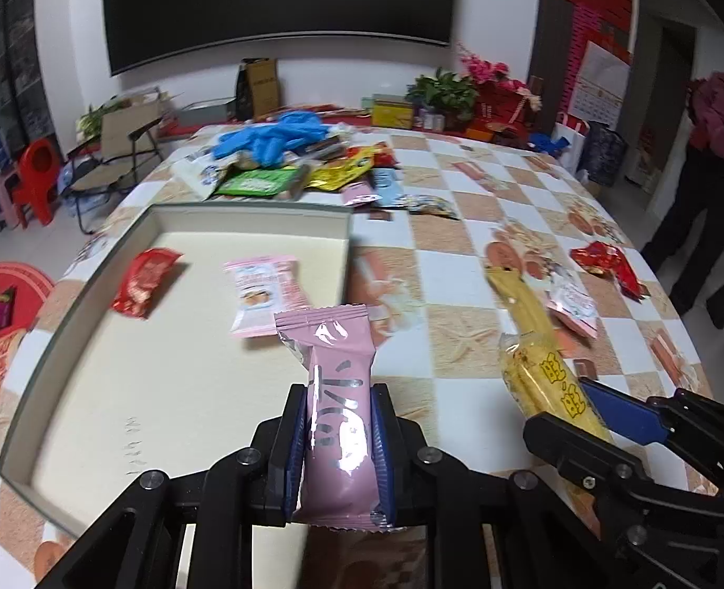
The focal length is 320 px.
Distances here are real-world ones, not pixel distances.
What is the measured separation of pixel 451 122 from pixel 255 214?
4.288 ft

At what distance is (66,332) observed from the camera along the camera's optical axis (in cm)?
16.3

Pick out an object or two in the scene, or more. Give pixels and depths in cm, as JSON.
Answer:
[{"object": "shallow grey-walled tray", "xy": [251, 211], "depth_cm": 27.4}, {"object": "pink foil snack packet", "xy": [337, 412], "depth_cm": 10.5}]

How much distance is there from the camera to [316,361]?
119 mm

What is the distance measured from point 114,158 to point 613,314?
1.927m

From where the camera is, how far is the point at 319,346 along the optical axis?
0.123 m

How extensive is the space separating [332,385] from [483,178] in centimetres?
41.3

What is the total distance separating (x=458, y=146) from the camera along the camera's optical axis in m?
0.505

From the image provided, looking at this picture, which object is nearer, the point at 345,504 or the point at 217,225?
the point at 345,504

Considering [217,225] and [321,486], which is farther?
[217,225]

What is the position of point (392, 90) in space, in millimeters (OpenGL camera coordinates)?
(171, 1028, -1391)

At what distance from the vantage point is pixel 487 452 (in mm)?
166

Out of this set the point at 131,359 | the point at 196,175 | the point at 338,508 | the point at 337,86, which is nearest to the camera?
the point at 338,508

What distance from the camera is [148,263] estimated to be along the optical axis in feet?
0.724

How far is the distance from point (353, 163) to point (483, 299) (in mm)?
224

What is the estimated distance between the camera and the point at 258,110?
1266 millimetres

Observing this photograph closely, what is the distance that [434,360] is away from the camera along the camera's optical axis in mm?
210

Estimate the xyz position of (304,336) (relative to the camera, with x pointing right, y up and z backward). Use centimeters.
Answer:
(-2.3, -1.7, -12.7)
